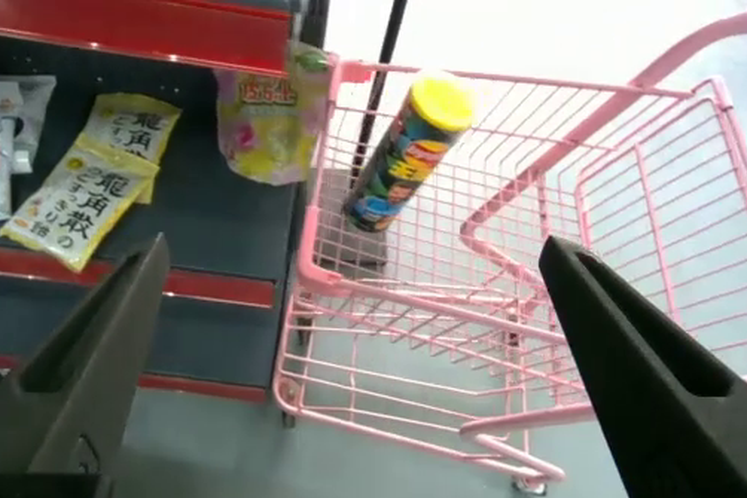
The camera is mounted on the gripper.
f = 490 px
Input: The yellow lid at pixel 441,95 width? Reply in plain English.
Output: Probably around 5.8 centimetres.
Input: How far does the yellow lid at pixel 441,95 lie from the point of view of this shot? Reply in plain English.
Output: 44.7 centimetres or so.
Input: Distance, the yellow lid at pixel 441,95 to the caster at pixel 536,489? Reply in plain English.
Output: Close to 93.1 centimetres.
